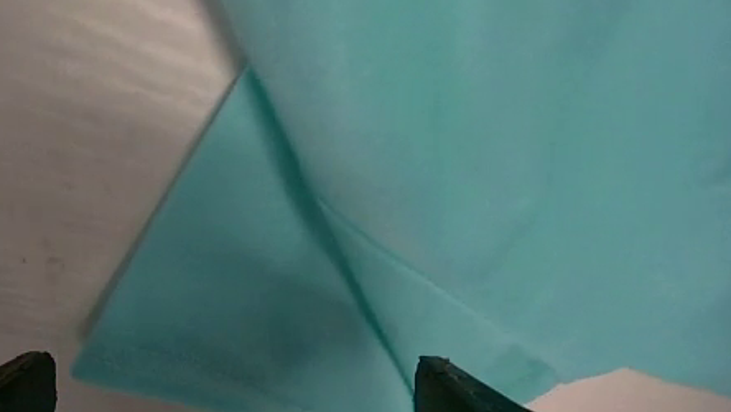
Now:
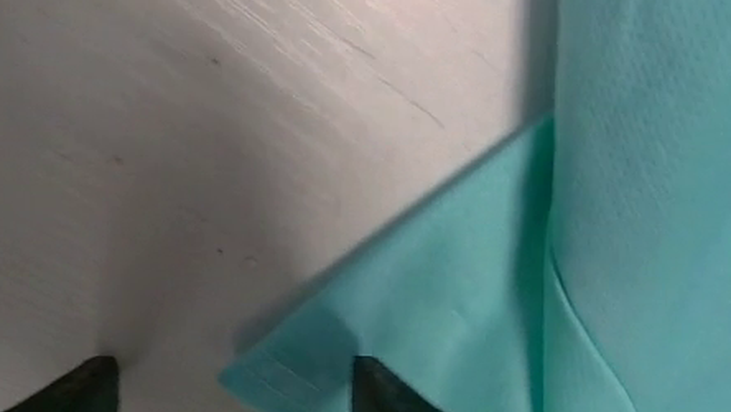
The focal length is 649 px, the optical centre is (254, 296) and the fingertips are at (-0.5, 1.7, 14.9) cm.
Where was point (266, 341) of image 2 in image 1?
[99, 327]
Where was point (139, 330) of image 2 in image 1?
out of view
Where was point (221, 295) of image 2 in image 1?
[41, 299]
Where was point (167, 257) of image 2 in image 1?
out of view
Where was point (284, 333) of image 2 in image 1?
[112, 314]
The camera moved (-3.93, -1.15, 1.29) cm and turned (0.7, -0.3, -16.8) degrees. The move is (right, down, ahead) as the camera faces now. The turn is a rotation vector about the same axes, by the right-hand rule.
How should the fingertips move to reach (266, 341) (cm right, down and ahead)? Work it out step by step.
Match in image 1: (99, 327)
Lens distortion: small
Without the rotation = (99, 327) rotated by (-0.7, 0.3, 16.8) degrees = (99, 289)
Shift in x = 99 - 266 = -167 px
Pixels from centre = 99 - 254 = -155 px
Depth = (focal length * move right - pixels from centre * move ahead) / shift = (649 * (-3.93) - (-155) * 1.29) / (-167) = (-2550.57 - (-199.95)) / (-167) = -2350.62 / (-167) = 14.1 cm
Right of the camera = (x - centre x) * depth / focal length = (266 - 254) * 14.1 / 649 = 0.3 cm
Down from the camera = (y - centre y) * depth / focal length = (341 - 296) * 14.1 / 649 = 1.0 cm
From the fingertips = (right, down, depth) - fingertips = (0.3, 1.0, 14.1) - (-0.5, 1.7, 14.9) = (0.8, -0.7, -0.8) cm
Would closing now pinch that exact spot? maybe
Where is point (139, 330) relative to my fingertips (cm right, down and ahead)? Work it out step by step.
Match in image 1: out of view, so can't triangulate
Estimated depth ~ 14.1 cm
Right of the camera = (x - centre x) * depth / focal length = (139 - 254) * 14.1 / 649 = -2.5 cm
Down from the camera = (y - centre y) * depth / focal length = (330 - 296) * 14.1 / 649 = 0.7 cm
From the fingertips = (right, down, depth) - fingertips = (-2.5, 0.7, 14.1) - (-0.5, 1.7, 14.9) = (-2.0, -1.0, -0.8) cm
Would closing now pinch that exact spot? maybe
